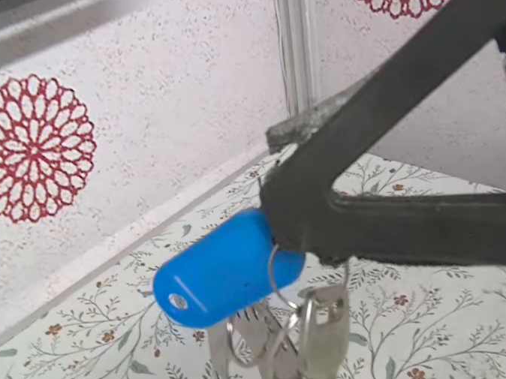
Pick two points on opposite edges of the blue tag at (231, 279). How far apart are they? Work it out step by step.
Actual span ≈ 2.0 cm
Edges: (206, 234), (247, 307)
Span in pixels = √((247 - 206)² + (307 - 234)²) = 84 px
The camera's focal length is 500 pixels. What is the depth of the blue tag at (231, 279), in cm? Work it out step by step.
Depth = focal length · actual span / span in pixels = 500 · 2.0 / 84 = 11.9 cm
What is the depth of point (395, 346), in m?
0.478
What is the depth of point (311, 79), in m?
0.849
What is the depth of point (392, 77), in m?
0.098
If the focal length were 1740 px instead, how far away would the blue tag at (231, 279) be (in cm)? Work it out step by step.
Depth = focal length · actual span / span in pixels = 1740 · 2.0 / 84 = 41.4 cm
